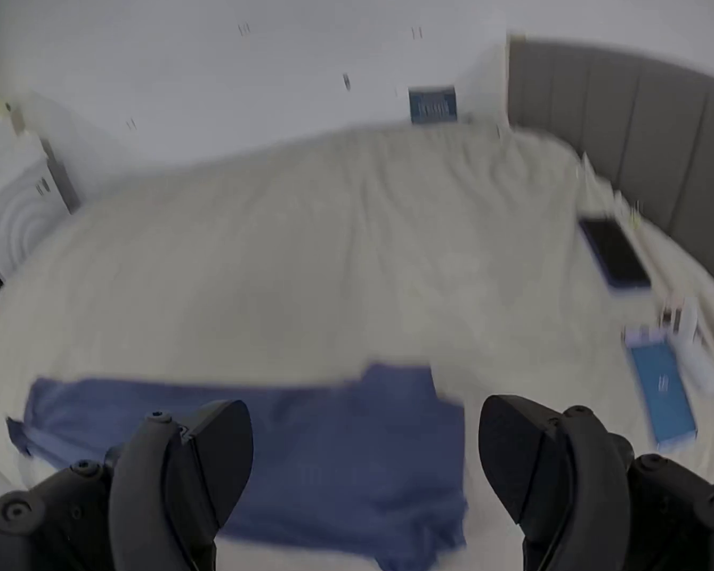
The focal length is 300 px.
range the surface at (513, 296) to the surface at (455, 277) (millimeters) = 81
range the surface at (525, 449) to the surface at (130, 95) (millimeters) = 1564
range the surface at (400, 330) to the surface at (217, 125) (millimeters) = 1143
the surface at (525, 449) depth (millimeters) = 77
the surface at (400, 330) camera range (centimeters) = 34.7
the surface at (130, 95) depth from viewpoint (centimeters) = 88.5
